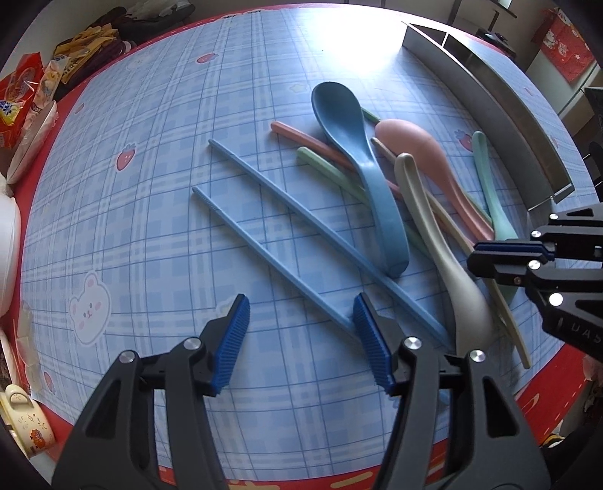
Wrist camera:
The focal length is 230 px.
How far does the surface at 135,274 lie from the point of view of this shot? Report lengths in cm. 13.2
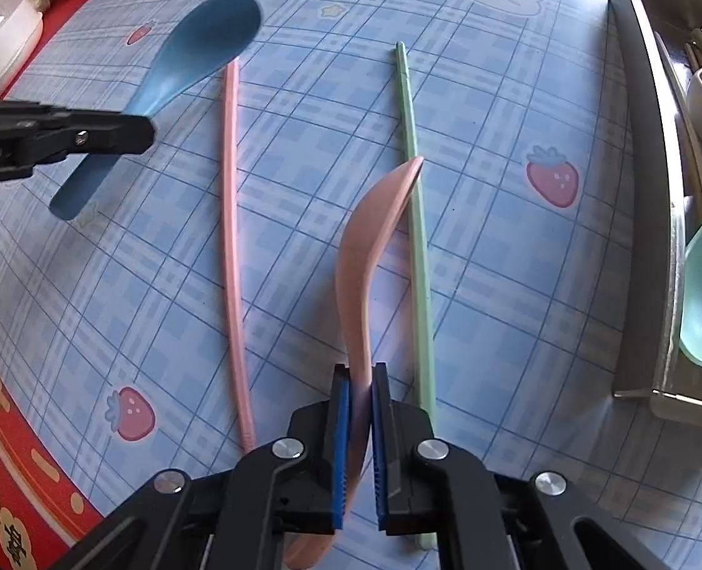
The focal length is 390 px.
How far does the surface at 501,15 lie from the point of view of this shot? Report lengths in cm. 17.4
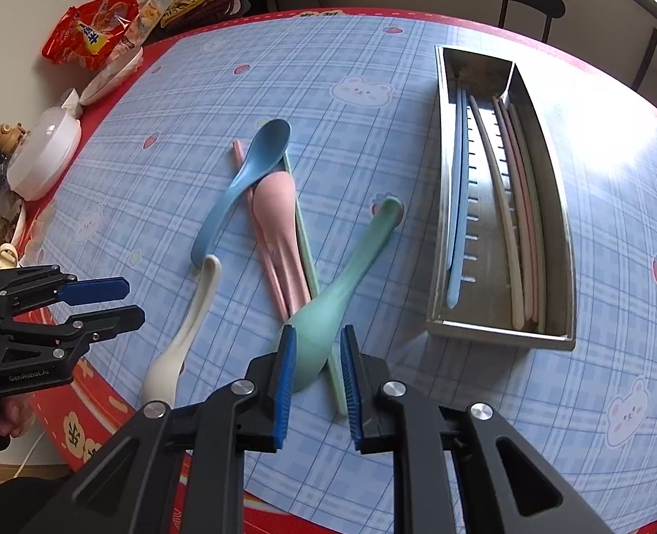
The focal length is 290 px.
How far does the surface at 113,151 lie from the point of view of this shot? Report lengths in cm. 32.8
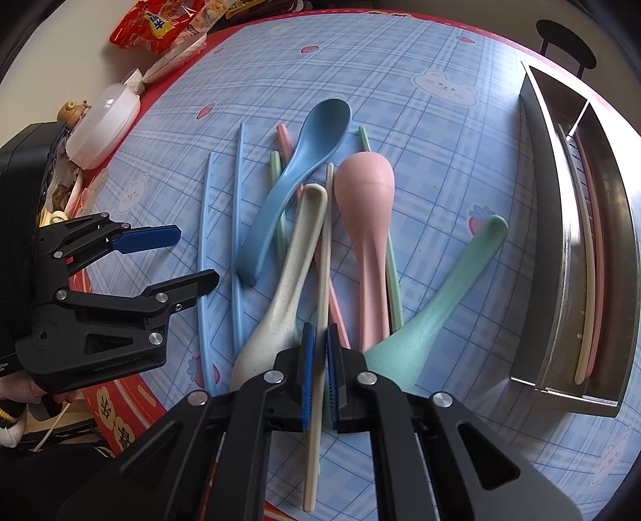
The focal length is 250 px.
How far does the surface at 257,384 lie from the point of view of this shot? Report lengths in cm. 7.4
